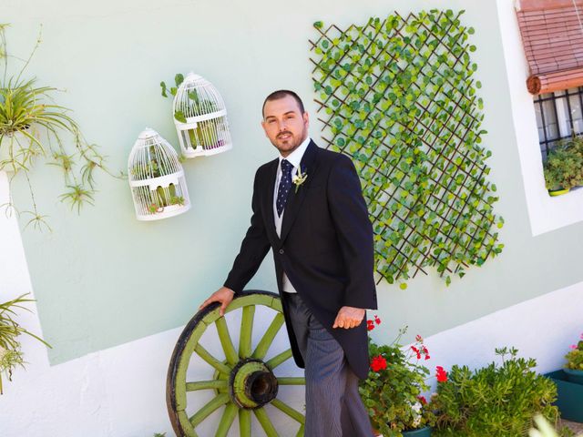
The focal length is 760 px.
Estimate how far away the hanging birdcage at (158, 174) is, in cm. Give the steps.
Opposite edges: (146, 128), (165, 219)
Actual size ≈ 39.2 cm
Size in pixels = √((165 - 146)² + (219 - 128)²) = 93 px
Distance from the camera = focal length × actual size / size in pixels = 760 × 39.2 / 93 = 320.3 cm
